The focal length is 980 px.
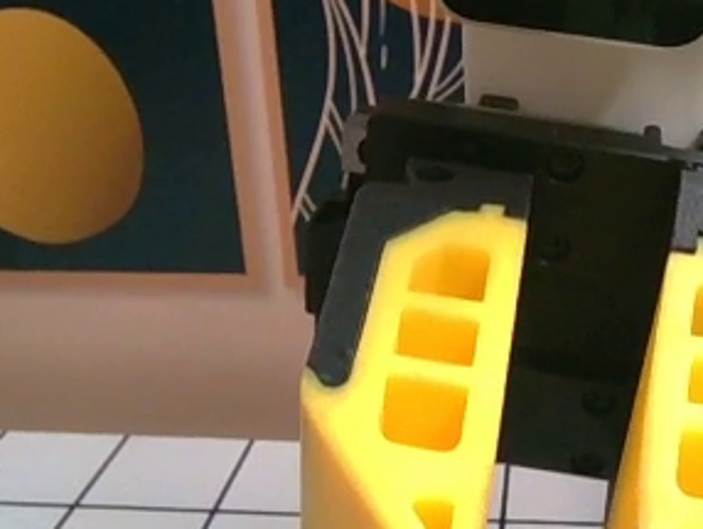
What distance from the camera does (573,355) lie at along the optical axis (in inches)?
6.80

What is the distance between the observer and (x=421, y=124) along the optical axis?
0.524ft

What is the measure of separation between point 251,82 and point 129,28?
0.094m

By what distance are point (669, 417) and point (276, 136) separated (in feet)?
2.141

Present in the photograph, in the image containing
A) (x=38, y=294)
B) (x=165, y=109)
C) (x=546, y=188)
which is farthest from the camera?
(x=38, y=294)

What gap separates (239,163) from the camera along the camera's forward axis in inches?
30.17

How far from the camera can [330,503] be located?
0.397ft

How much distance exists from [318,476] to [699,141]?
9.1 centimetres

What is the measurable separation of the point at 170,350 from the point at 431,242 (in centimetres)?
71.4

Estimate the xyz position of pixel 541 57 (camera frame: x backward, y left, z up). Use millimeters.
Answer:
(-166, -33, 35)

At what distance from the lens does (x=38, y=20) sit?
75.8cm

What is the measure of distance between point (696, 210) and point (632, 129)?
0.032 m

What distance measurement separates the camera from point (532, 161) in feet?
0.515

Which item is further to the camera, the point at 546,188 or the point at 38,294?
the point at 38,294

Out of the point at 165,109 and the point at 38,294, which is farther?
the point at 38,294

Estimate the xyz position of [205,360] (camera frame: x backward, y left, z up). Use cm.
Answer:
(-82.8, 11.7, -8.0)

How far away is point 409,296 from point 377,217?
1.6cm

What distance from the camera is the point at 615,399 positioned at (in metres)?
0.172

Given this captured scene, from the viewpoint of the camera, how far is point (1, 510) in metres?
0.712

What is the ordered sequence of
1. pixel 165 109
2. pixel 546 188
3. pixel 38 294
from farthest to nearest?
pixel 38 294 > pixel 165 109 > pixel 546 188

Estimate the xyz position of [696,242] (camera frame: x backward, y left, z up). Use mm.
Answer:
(-136, -50, 3)

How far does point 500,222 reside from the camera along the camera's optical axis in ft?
0.462
